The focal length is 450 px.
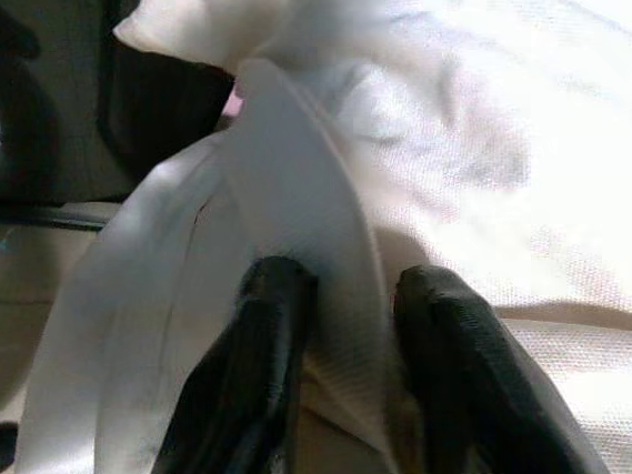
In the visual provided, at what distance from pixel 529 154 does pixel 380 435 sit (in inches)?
3.00

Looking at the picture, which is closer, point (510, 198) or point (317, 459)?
point (317, 459)

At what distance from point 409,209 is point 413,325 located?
0.04 meters

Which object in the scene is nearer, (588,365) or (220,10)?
(588,365)

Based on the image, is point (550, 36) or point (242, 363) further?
point (550, 36)

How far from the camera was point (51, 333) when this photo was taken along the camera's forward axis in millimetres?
207

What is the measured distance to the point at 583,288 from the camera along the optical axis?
0.11 meters

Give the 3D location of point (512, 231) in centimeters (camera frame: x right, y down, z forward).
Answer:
(4.8, -0.1, 10.9)

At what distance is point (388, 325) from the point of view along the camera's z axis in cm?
8.5

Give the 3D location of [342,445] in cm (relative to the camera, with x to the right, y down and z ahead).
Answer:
(0.5, 4.1, 8.7)

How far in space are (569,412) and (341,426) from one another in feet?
0.14

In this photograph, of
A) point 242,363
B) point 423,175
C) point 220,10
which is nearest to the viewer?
point 242,363

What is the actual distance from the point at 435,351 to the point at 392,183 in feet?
0.16

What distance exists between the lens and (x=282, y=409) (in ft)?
0.20

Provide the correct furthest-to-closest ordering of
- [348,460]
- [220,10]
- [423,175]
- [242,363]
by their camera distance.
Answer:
[220,10], [423,175], [348,460], [242,363]

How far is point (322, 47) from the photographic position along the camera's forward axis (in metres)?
0.14

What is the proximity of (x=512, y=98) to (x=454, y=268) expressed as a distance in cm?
4.8

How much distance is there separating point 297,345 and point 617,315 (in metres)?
0.08

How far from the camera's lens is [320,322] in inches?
3.63

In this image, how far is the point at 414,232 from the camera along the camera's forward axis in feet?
0.34

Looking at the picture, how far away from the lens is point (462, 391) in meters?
0.06

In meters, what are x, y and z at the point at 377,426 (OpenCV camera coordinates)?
(0.011, 0.034, 0.080)

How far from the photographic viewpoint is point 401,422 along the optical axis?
0.08 metres
